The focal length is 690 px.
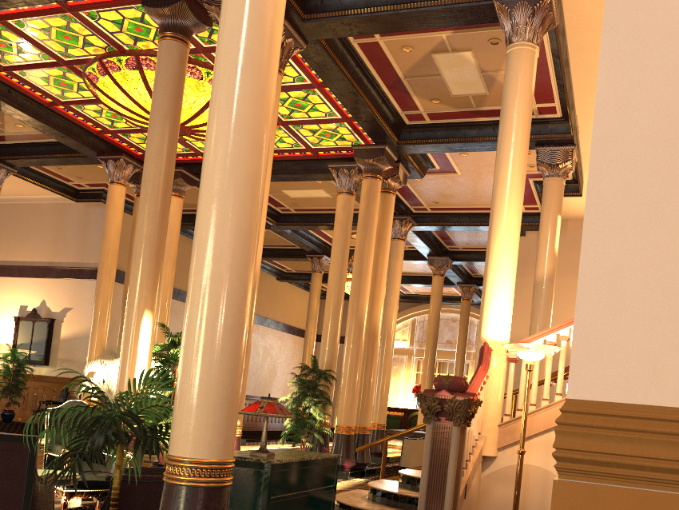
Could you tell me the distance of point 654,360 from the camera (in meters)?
1.62

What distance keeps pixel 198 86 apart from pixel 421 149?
3921 mm

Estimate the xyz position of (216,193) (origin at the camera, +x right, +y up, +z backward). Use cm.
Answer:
(-65, 31, -387)

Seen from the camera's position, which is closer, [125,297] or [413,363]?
[125,297]

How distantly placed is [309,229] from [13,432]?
8.73 meters

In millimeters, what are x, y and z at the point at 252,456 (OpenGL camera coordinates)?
(-588, -1380, -4671)

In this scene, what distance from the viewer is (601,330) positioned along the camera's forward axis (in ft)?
5.54

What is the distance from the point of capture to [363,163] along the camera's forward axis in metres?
12.9

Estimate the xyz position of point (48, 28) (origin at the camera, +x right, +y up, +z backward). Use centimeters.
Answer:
(-413, 312, -1083)

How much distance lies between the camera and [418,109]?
39.2ft

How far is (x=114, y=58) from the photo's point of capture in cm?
1121

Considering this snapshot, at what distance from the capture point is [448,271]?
22562mm

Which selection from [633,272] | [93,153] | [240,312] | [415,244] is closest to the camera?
[633,272]

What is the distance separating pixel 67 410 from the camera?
385 cm

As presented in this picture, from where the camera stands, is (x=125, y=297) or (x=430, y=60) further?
(x=125, y=297)

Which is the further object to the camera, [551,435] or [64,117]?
[64,117]

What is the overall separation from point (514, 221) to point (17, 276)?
1678 centimetres

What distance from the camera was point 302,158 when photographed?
48.0ft

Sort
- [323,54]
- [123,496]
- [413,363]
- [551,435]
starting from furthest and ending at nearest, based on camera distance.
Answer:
1. [413,363]
2. [323,54]
3. [551,435]
4. [123,496]

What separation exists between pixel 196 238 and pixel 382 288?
946 centimetres

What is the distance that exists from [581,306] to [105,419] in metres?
2.80

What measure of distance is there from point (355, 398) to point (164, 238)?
5026 millimetres

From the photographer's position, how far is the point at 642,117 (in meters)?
1.79
